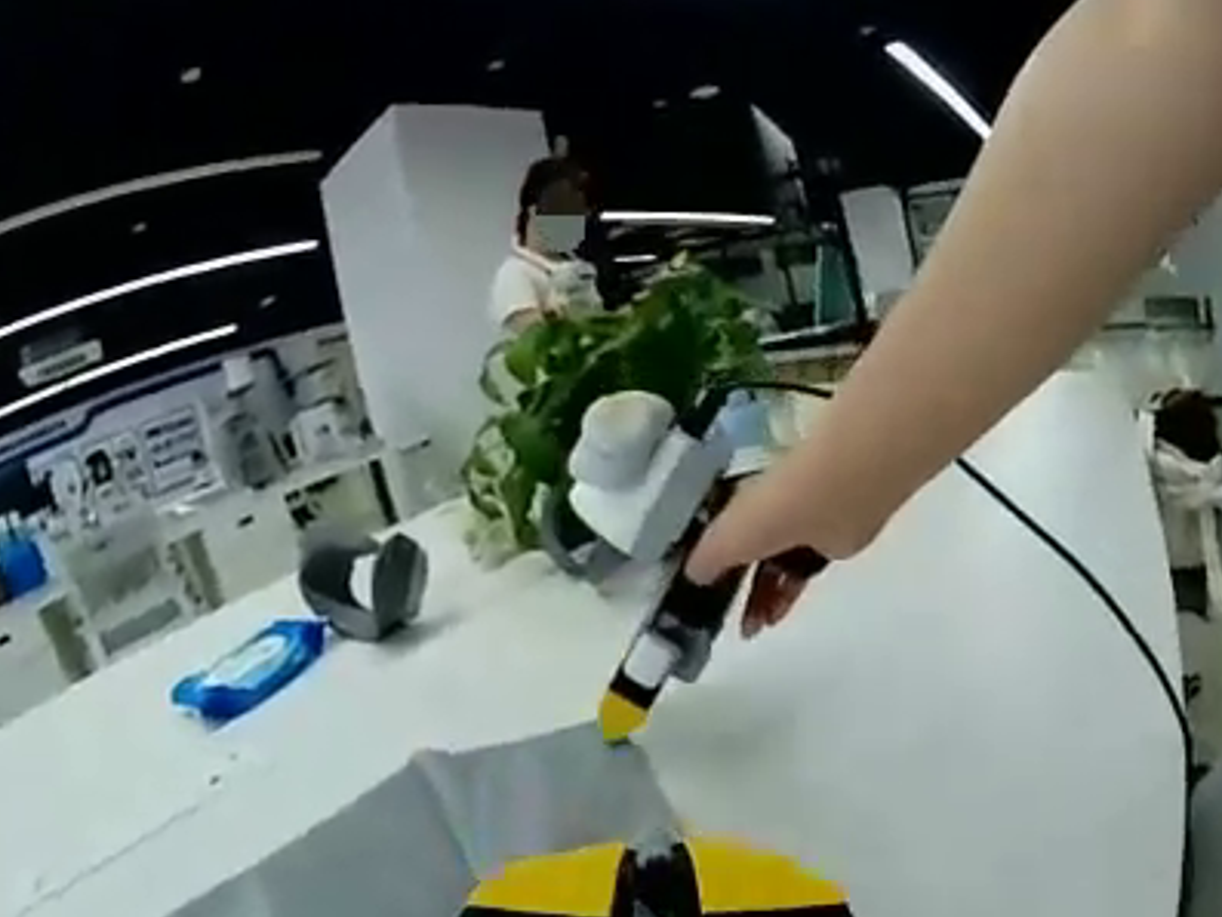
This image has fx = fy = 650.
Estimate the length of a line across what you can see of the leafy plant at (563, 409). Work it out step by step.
Physical span: about 38.8 cm
Endpoints: (465, 483), (729, 286)
Span in the image = sqrt((729 - 465)^2 + (483 - 286)^2) = 329 px
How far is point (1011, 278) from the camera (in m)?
0.210
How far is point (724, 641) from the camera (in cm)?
49.2
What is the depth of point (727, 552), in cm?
31.0
